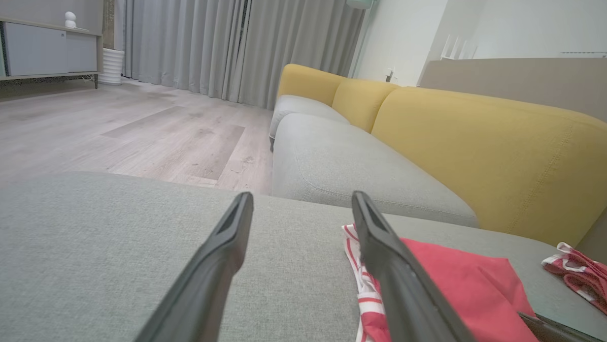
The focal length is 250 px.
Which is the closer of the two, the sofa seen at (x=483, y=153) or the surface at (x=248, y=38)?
Going with the sofa seen at (x=483, y=153).
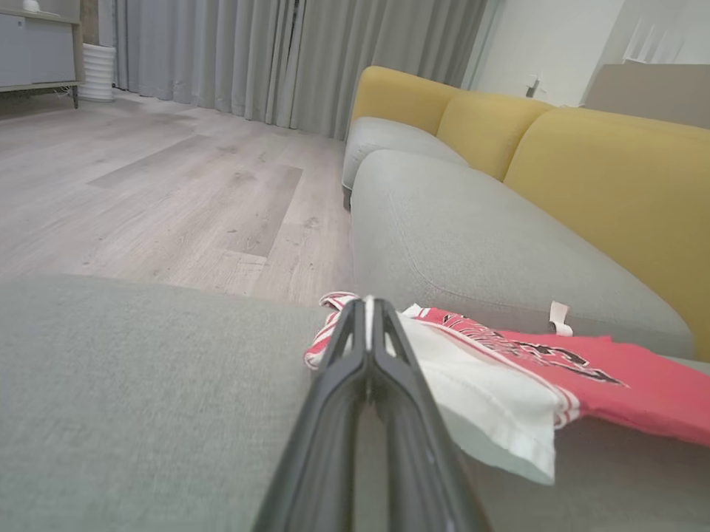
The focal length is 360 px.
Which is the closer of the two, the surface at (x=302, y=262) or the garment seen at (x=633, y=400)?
Going with the garment seen at (x=633, y=400).
